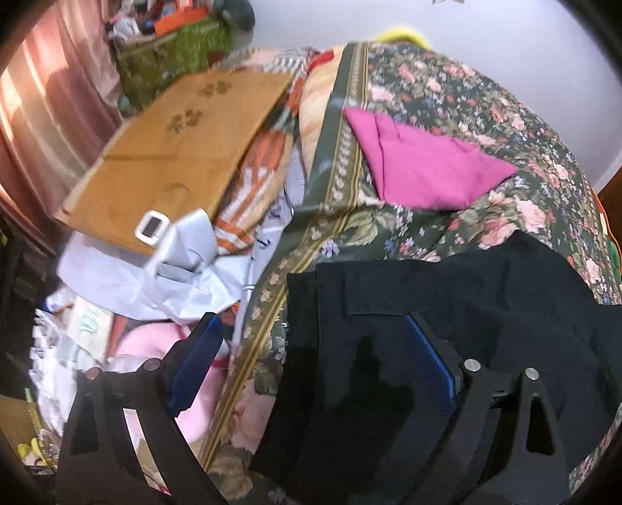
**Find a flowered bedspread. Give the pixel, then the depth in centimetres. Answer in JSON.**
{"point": [467, 105], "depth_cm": 39.6}

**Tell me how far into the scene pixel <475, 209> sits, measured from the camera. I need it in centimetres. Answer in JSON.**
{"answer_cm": 25.0}

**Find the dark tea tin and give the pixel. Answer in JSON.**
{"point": null}

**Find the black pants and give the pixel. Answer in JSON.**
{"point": [428, 295]}

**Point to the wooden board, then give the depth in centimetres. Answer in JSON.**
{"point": [175, 148], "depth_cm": 33.2}

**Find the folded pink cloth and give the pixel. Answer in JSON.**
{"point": [420, 171]}

